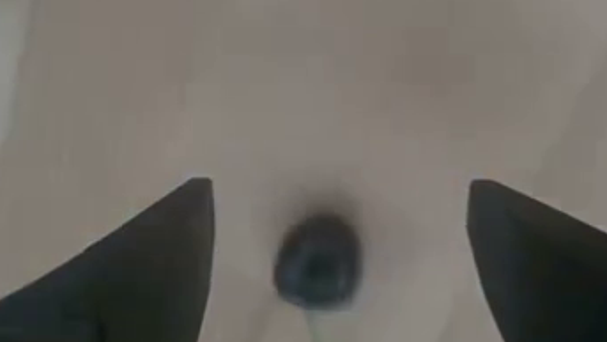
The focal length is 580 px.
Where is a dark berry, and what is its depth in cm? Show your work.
Location: (319, 259)
Edges: (274, 286), (355, 296)
Size in the image = sqrt((355 - 274)^2 + (296 - 286)^2) = 82 px
True size ≈ 2.3 cm
Distance = focal length * true size / size in the image = 580 * 2.3 / 82 = 16.3 cm
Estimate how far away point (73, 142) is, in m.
0.162
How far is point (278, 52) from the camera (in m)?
0.148
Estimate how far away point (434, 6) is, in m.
0.140
